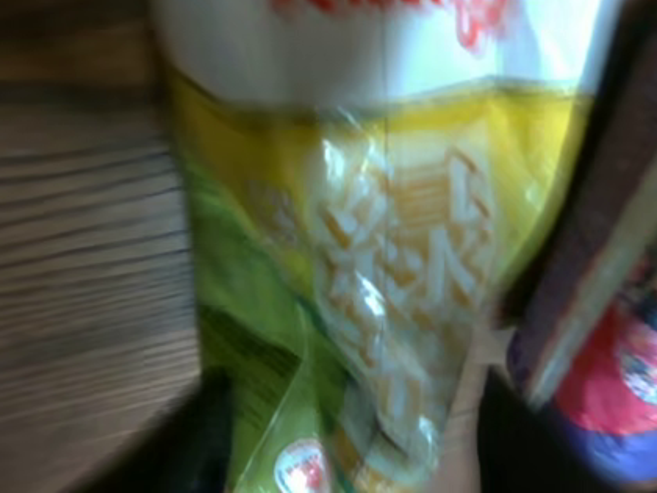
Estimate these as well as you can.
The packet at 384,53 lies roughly 6.8 centimeters from the fingertips.
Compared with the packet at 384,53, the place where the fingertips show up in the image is lower.
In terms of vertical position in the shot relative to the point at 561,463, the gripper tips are further up.
